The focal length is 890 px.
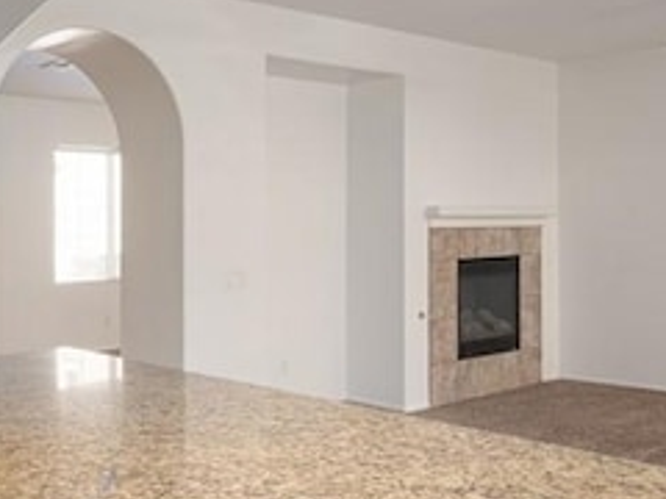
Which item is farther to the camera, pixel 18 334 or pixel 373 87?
pixel 18 334

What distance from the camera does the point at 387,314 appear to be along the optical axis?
633 cm

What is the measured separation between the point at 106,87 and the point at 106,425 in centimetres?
341

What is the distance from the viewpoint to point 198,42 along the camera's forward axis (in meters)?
4.79

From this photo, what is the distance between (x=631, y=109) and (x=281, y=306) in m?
3.14

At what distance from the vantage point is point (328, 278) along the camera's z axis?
6.50 meters

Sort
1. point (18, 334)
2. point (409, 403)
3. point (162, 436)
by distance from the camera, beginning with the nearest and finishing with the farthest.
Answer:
point (162, 436) → point (409, 403) → point (18, 334)

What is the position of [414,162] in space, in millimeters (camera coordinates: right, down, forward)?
(531, -604, 6300)

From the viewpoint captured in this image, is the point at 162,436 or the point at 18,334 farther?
the point at 18,334

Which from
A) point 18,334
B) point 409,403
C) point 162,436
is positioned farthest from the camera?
point 18,334

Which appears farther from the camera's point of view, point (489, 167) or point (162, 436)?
point (489, 167)

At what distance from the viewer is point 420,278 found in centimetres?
635

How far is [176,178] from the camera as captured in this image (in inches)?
186

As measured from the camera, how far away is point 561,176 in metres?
7.65

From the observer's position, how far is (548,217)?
752 cm

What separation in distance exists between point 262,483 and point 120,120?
3.83 meters

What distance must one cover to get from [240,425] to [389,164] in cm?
452

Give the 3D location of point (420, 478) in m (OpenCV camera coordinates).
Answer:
(0.14, 0.39, 1.56)

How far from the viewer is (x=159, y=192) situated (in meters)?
4.82

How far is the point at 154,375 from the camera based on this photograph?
2.54 metres

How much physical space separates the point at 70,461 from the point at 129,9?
131 inches

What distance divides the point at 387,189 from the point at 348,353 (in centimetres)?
123

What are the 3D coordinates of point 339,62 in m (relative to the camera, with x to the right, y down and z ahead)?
(0.02, -1.19, 5.71)
